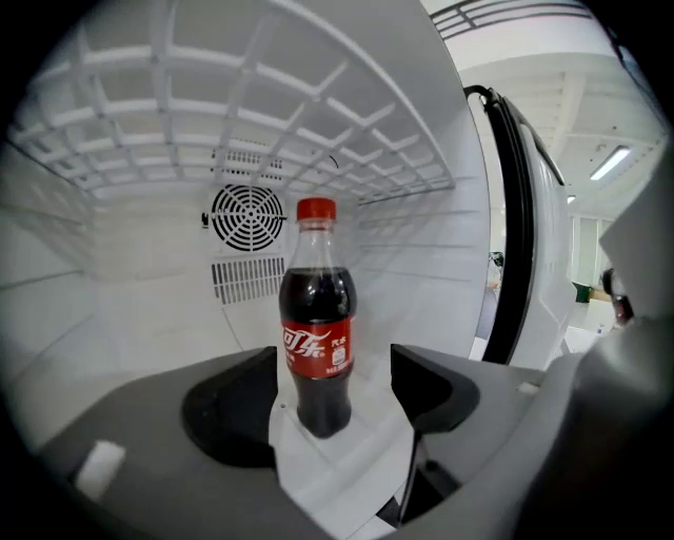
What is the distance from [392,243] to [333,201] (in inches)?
5.83

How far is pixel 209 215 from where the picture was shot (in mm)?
133

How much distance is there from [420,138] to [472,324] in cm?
21.0

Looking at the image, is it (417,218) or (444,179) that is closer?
(444,179)

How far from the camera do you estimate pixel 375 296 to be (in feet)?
0.862

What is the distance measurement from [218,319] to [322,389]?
5.42 inches

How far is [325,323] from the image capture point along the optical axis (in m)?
0.115

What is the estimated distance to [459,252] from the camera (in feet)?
0.540

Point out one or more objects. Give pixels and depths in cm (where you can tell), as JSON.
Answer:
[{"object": "open fridge", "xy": [126, 265]}, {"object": "wire shelf", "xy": [243, 95]}, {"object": "round fan grille", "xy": [248, 217], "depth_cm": 15.7}, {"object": "cola bottle", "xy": [317, 316], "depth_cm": 11.5}]

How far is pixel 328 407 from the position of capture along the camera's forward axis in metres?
0.113

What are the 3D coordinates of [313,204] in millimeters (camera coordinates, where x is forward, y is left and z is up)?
(102, 17, 44)

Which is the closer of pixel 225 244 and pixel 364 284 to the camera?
pixel 225 244

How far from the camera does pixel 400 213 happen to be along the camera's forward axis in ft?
0.701

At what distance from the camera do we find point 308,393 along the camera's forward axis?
117mm

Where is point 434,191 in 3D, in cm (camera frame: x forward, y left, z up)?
(17.4, -12.3, 9.9)

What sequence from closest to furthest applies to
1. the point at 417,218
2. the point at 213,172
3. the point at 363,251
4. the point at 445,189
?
1. the point at 213,172
2. the point at 445,189
3. the point at 417,218
4. the point at 363,251

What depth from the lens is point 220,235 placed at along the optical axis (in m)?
0.144

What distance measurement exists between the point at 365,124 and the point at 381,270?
8.02 inches
